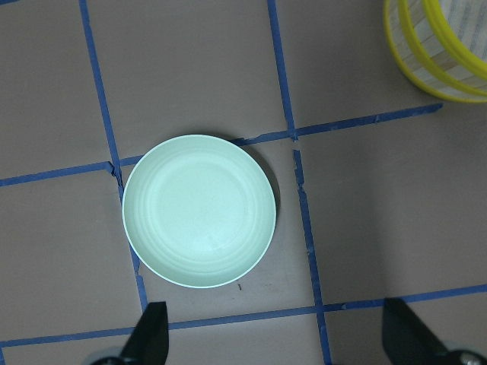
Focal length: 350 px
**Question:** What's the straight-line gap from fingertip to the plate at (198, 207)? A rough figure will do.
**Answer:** 324 millimeters.

